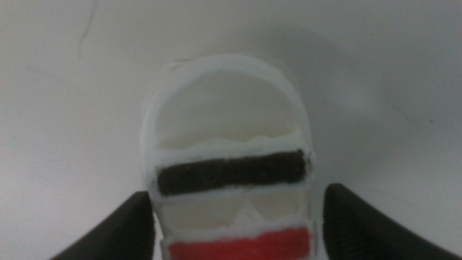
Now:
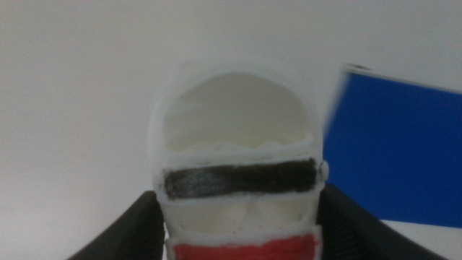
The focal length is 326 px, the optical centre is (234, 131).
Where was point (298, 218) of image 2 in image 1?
moved
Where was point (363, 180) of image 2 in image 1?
out of view
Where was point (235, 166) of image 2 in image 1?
moved
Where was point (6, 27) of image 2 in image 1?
out of view
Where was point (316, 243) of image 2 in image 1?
on the gripper
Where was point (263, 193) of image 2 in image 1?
moved
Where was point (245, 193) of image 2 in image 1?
moved
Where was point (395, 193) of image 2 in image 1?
out of view
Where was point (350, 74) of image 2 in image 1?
out of view
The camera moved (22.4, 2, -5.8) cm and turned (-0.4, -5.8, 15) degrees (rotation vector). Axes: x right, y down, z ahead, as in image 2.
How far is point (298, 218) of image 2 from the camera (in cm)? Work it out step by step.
Match in image 1: it moved, so can't triangulate
Depth by eye ≈ 9.8 cm
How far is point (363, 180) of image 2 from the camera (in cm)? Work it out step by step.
Match in image 1: out of view, so can't triangulate
Depth by eye ≈ 21.4 cm
